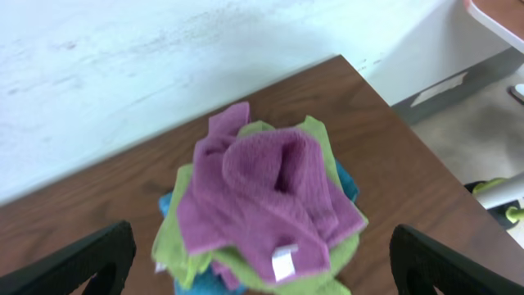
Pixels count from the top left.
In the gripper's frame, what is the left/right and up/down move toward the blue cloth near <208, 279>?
left: 6 cm, down: 19 cm

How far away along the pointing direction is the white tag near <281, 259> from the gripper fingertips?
11 cm

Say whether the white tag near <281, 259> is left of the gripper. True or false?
false

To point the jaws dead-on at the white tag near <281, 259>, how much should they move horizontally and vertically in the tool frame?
right: 2 cm, down: 12 cm

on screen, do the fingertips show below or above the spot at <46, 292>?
above

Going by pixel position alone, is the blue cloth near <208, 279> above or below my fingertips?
below

